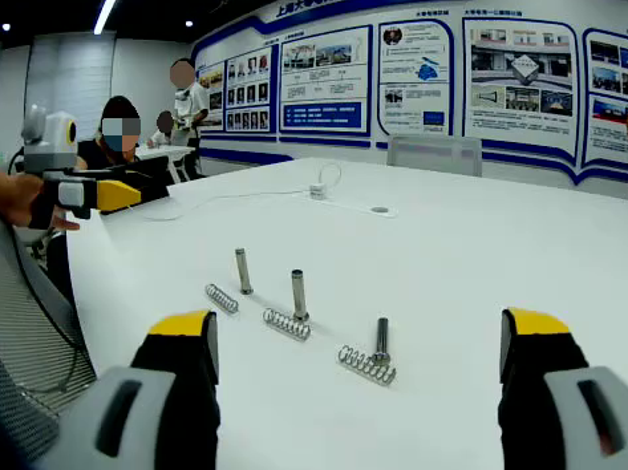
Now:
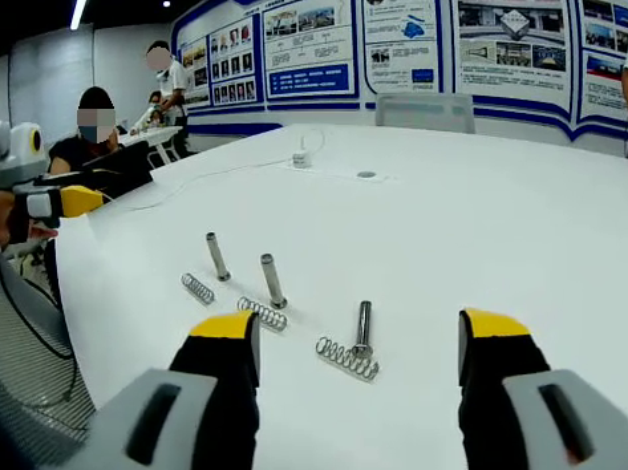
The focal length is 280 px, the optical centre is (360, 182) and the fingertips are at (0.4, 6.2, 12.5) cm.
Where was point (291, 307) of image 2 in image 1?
[311, 320]
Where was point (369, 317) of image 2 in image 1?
[386, 331]
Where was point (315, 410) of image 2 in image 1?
[337, 410]
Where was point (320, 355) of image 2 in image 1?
[342, 362]
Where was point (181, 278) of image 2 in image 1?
[204, 288]
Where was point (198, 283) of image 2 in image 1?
[222, 294]
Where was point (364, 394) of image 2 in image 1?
[382, 399]
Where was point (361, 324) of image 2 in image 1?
[379, 337]
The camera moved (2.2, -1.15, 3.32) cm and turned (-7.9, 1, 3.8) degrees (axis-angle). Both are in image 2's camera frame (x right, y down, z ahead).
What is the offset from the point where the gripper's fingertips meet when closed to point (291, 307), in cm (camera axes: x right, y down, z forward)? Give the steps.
Match in image 1: (311, 320)
Lens distortion: too large to triangulate
Estimated depth ≈ 24.5 cm
Right of the camera ≈ -6.7 cm
Down from the camera ≈ 12.0 cm
Offset = (right, down, depth) − fingertips = (-6.7, 12.0, 24.5) − (0.4, 6.2, 12.5) = (-7.1, 5.8, 12.0) cm
Between the fingers? no
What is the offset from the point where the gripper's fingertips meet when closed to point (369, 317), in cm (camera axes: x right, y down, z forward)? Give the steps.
Match in image 1: (386, 331)
Lens distortion: too large to triangulate
Estimated depth ≈ 22.2 cm
Right of the camera ≈ 0.7 cm
Down from the camera ≈ 11.6 cm
Offset = (right, down, depth) − fingertips = (0.7, 11.6, 22.2) − (0.4, 6.2, 12.5) = (0.3, 5.4, 9.7) cm
Between the fingers? no
